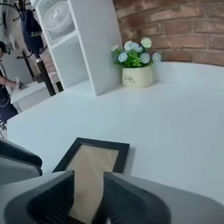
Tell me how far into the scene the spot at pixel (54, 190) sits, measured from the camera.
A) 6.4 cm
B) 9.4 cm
A
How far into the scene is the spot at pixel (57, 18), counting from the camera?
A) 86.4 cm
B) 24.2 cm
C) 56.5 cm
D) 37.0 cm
D
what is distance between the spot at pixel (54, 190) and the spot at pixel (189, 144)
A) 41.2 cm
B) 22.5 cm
B
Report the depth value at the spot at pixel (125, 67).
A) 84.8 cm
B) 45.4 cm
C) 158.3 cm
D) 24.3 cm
B
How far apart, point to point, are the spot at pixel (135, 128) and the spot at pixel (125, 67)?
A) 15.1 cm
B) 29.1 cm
B
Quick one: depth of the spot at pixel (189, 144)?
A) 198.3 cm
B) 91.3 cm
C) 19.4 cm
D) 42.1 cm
C
